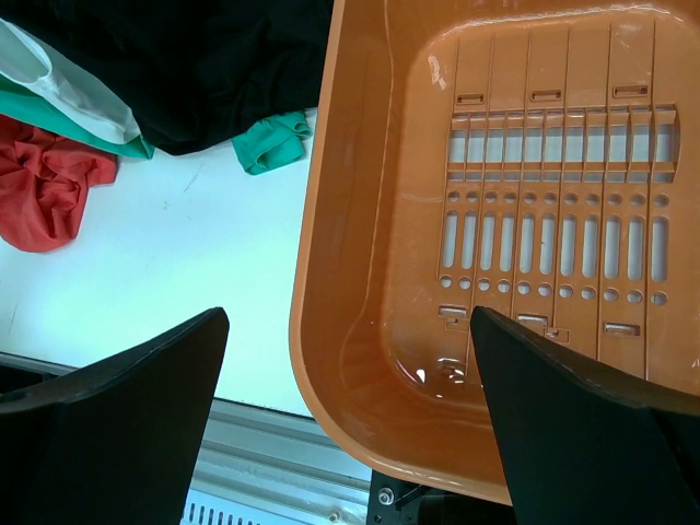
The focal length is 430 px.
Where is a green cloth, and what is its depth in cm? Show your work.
Location: (270, 144)
Edge pixels: (265, 118), (281, 165)
Span in the image = sqrt((281 - 265)^2 + (165 - 118)^2) = 50 px
True span ≈ 5.3 cm
Depth = focal length * true span / span in the image = 430 * 5.3 / 50 = 45.6 cm
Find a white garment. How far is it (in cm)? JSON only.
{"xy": [30, 62], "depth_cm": 35.6}
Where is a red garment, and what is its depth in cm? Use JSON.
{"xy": [49, 170], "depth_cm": 52.9}
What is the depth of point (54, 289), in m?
0.54
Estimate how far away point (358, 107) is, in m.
0.30
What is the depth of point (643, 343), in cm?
31.6
